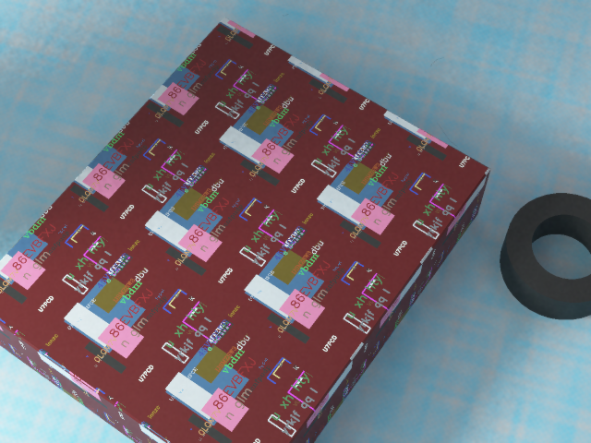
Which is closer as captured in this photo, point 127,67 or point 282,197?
point 282,197

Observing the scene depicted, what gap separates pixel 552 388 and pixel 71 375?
20.5 centimetres

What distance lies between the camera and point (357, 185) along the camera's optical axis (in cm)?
49.4

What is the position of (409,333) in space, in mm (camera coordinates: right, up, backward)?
(51, -50, -508)

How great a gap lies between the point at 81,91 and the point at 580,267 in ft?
0.84

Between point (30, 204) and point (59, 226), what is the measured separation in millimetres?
60

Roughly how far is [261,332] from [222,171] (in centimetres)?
7.8

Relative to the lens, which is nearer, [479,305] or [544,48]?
[479,305]

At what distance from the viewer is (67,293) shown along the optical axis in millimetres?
471

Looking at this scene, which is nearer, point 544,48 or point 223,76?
point 223,76

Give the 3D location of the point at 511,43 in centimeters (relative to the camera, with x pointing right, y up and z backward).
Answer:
(11.0, 9.0, -58.2)

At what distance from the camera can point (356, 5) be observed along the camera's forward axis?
1.951 feet

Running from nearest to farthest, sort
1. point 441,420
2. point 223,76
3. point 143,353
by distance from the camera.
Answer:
point 143,353 → point 441,420 → point 223,76

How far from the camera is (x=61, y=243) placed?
1.580 ft

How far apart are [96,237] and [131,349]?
5.4cm

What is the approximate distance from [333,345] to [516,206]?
0.13m

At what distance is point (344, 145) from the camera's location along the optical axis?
0.50 m

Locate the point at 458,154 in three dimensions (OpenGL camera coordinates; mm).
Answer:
(71, 29, -501)

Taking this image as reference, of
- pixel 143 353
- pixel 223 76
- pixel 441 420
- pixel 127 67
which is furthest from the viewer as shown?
pixel 127 67

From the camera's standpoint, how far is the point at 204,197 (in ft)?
1.61

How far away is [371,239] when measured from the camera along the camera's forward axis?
1.581ft

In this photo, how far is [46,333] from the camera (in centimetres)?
46.2

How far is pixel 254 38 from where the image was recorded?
1.744 feet
